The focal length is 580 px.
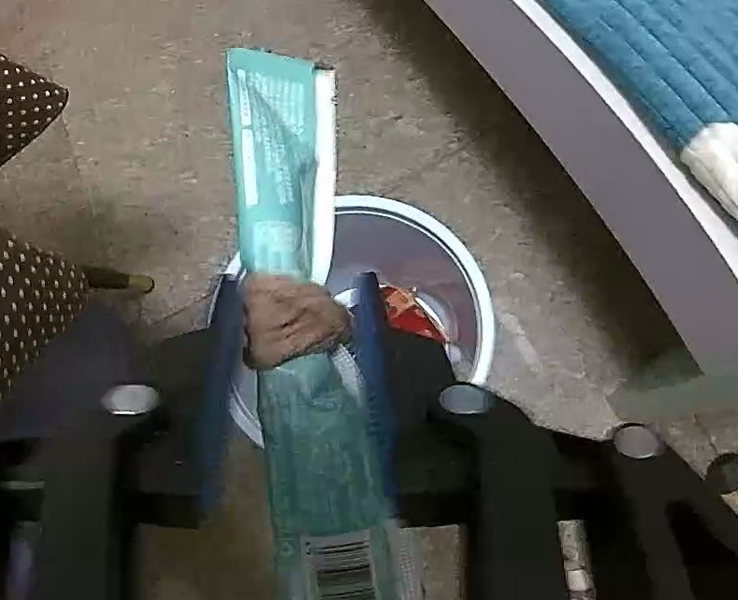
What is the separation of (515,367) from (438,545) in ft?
0.81

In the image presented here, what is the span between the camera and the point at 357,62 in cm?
82.5

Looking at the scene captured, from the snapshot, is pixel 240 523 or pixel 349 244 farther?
pixel 240 523

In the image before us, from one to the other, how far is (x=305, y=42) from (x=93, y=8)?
1.489 ft

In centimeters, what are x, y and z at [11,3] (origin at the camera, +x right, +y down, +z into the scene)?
(-76.5, -59.5, 93.9)

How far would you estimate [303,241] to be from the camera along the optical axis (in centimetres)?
12.8

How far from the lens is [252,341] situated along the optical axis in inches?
4.52

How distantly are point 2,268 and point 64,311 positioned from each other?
0.08 metres

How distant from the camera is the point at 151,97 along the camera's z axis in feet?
2.78

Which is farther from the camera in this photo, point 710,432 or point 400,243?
point 710,432

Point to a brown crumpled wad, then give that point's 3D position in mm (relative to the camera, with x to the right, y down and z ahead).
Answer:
(296, 320), at (-14, 4, 117)

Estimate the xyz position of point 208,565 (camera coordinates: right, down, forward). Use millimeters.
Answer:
(-197, 370, 701)

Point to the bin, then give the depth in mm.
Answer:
(459, 264), 498 mm

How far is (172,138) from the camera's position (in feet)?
2.72

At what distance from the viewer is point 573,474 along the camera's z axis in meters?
0.08

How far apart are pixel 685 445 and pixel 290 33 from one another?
855 mm

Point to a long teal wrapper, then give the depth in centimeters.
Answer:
(280, 166), 13.5 centimeters

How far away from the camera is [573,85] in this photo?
384 millimetres

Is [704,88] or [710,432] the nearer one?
[704,88]

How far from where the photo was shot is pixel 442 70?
80.9 cm
